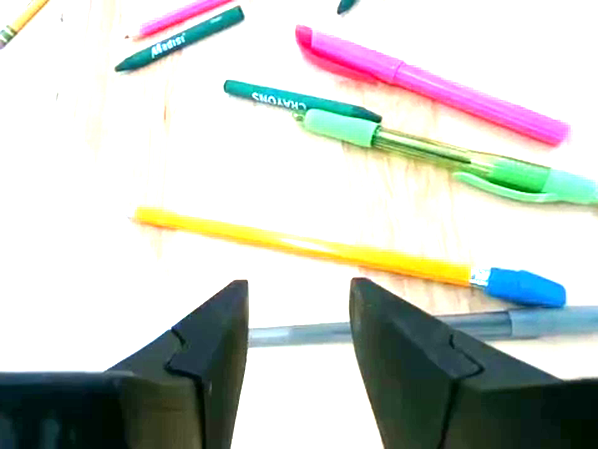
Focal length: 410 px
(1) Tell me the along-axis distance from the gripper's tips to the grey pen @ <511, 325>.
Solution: About 1.0 in, forward only.
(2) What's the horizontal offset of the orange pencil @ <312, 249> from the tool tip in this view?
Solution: That's 0.4 in to the right.
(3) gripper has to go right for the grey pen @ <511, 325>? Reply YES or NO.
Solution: YES
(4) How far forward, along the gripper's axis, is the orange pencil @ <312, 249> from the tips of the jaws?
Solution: About 2.6 in along the axis.
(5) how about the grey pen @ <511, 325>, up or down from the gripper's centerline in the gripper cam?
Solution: Head down to aim at the grey pen @ <511, 325>.
